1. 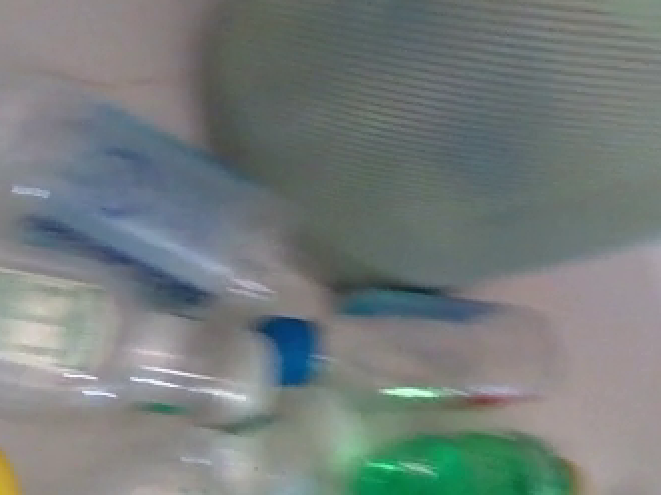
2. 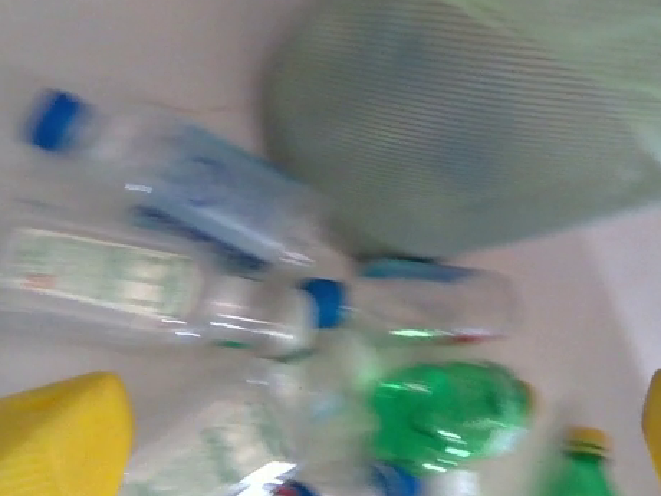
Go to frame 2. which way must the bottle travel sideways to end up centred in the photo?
right
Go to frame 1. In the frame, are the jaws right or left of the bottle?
right
